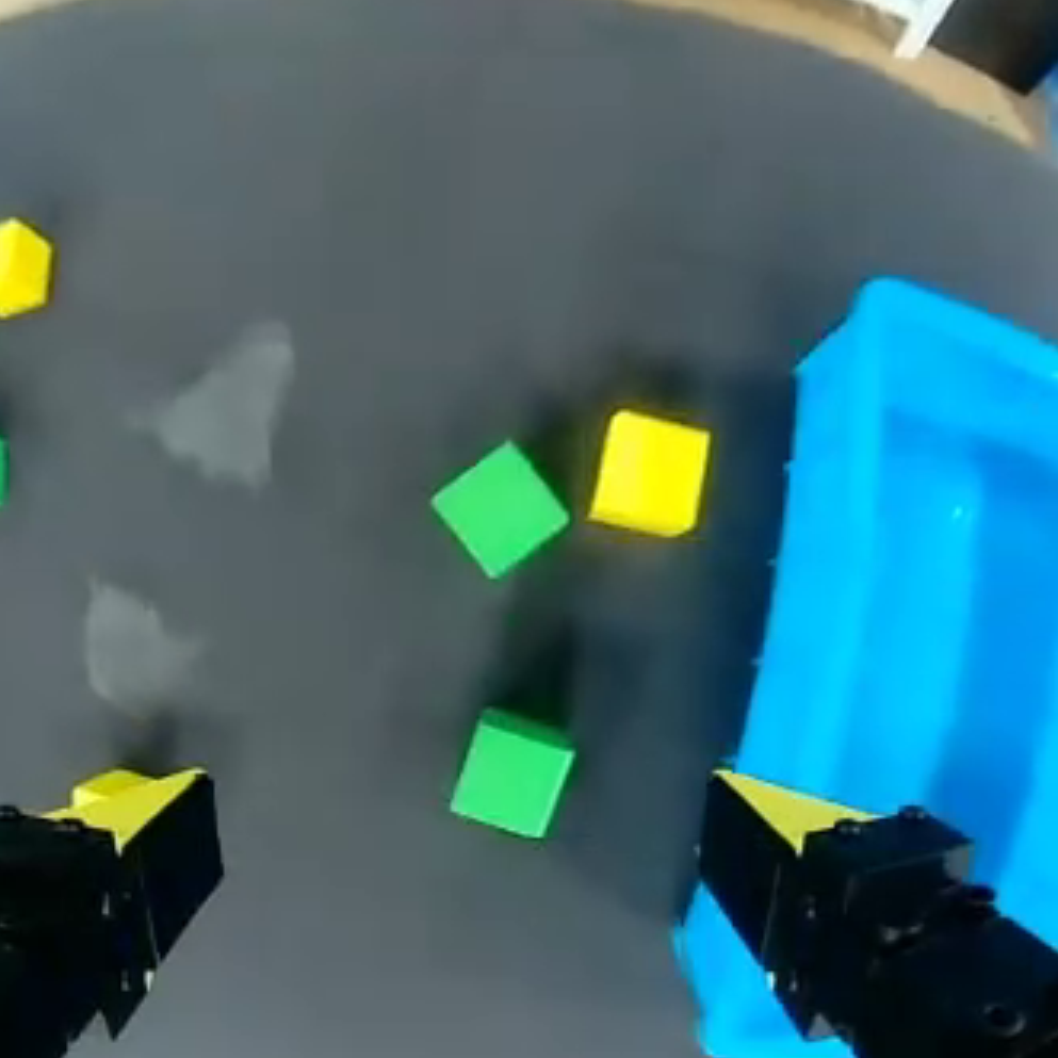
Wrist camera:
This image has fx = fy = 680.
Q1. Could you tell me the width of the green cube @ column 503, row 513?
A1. 2.8 centimetres

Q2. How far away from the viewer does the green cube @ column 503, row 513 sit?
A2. 19.4 centimetres

